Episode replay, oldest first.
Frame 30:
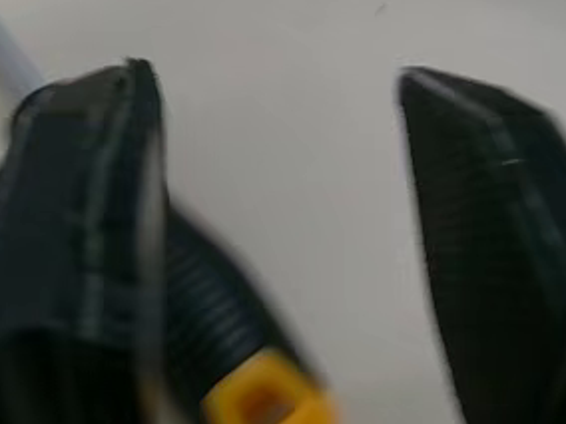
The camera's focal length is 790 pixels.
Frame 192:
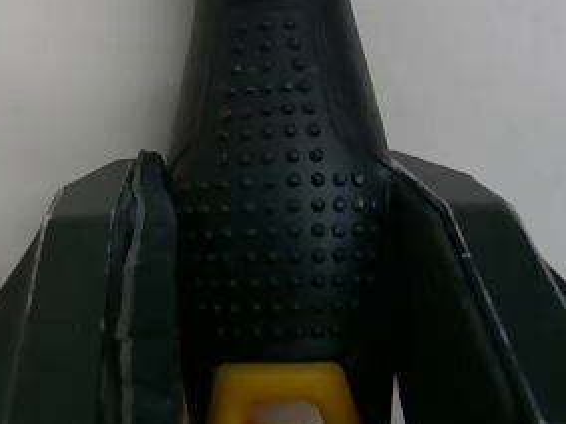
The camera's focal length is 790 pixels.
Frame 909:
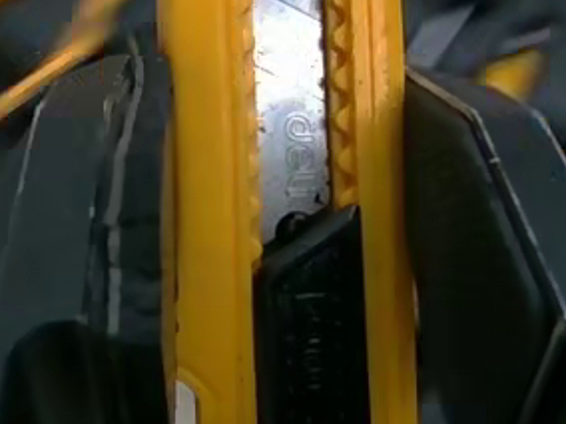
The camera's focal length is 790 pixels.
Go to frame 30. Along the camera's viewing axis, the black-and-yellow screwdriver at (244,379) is 13.8 centimeters out.
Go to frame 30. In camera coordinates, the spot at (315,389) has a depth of 13.9 centimeters.
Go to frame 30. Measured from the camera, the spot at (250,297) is 14.6 centimeters away.
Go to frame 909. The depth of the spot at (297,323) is 8.6 centimeters.
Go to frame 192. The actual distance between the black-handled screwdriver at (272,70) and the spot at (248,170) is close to 1.1 centimeters.
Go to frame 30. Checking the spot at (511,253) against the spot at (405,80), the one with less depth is the spot at (511,253).
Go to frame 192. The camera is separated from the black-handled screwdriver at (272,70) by 8.4 centimeters.
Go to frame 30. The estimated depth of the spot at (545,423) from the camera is 6.6 centimeters.
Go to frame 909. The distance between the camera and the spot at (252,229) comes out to 8.5 centimeters.
